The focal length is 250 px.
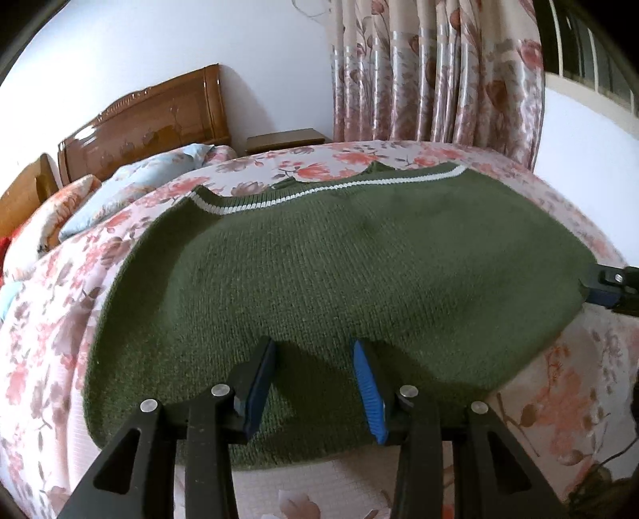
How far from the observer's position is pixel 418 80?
53.4cm

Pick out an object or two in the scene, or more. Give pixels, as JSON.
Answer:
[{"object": "floral bedspread", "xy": [539, 399]}]

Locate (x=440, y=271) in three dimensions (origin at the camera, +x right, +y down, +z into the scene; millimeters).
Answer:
(80, -4, 142)

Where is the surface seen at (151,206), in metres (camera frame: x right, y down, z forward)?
(-0.257, -0.114, 0.313)

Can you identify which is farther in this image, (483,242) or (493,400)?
(483,242)

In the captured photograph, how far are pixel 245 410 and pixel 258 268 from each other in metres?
0.10

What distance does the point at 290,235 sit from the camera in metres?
0.17

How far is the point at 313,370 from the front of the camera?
112 millimetres

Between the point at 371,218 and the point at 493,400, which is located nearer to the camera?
the point at 493,400

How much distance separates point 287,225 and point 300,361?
4.12 inches

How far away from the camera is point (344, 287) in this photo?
13.9cm

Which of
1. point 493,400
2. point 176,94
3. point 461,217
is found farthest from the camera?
point 176,94

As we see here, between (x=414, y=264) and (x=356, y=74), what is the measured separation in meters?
1.33

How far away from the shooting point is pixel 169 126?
3.927 ft

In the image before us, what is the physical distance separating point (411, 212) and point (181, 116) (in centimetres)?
171.9

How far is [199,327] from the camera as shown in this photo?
0.409ft

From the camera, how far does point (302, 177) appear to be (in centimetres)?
31.9

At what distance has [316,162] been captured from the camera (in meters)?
0.36
